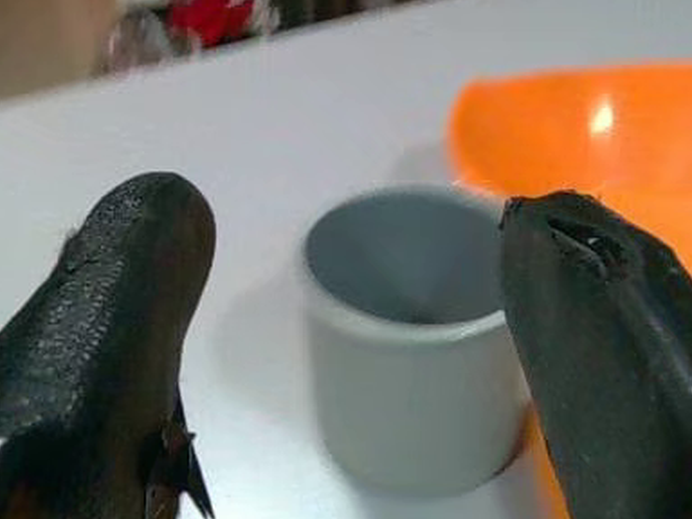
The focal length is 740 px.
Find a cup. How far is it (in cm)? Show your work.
Position in the image: (409, 260)
Edge pixels: (388, 189), (434, 493)
Span in the image = sqrt((434 - 388)^2 + (493 - 189)^2) = 307 px
Actual span: about 11.1 cm
Depth = focal length * actual span / span in the image = 740 * 11.1 / 307 = 26.8 cm
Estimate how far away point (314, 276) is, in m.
0.284
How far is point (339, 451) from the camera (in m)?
0.268
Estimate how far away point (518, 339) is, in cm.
9.8
